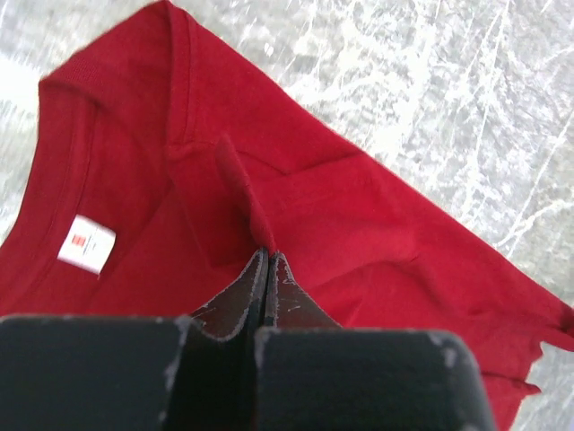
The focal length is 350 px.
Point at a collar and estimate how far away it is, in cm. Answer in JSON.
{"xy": [178, 82], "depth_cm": 21.1}
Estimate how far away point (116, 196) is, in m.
0.211
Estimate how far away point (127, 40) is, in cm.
20.1
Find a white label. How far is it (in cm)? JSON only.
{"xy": [86, 243], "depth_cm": 20.8}
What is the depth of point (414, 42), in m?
0.312
